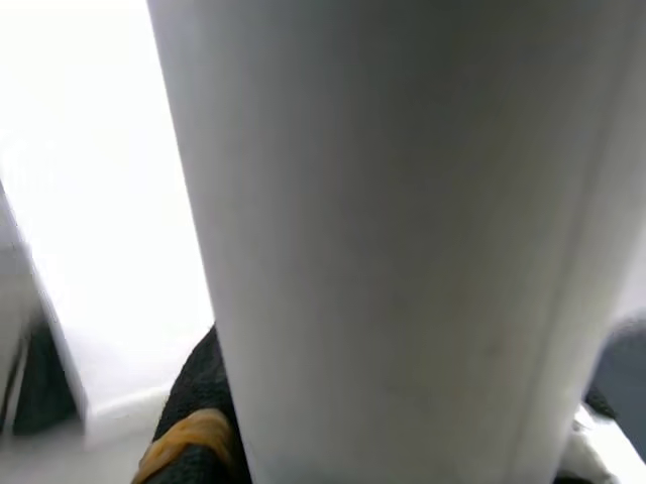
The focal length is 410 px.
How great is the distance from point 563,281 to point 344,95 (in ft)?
0.123

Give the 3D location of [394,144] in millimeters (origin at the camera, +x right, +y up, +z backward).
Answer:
(7, 10, -43)

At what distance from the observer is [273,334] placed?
56 mm

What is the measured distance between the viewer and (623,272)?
6.9 centimetres

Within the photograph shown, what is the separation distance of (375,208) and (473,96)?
0.050ft

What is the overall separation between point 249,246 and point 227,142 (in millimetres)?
13

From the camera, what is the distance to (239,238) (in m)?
0.052

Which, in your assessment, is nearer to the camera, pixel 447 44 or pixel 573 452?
pixel 447 44

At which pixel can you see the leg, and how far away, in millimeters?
(405,232), 47 millimeters

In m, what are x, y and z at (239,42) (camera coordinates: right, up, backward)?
(-0.009, 0.020, -0.042)

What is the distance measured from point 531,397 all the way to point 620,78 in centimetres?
4.4

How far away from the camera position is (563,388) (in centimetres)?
6.3

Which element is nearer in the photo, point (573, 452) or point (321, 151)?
point (321, 151)

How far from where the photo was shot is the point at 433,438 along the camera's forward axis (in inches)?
2.38

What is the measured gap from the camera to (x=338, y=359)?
2.19 inches

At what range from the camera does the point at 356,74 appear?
4.1cm

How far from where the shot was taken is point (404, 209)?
0.046 metres
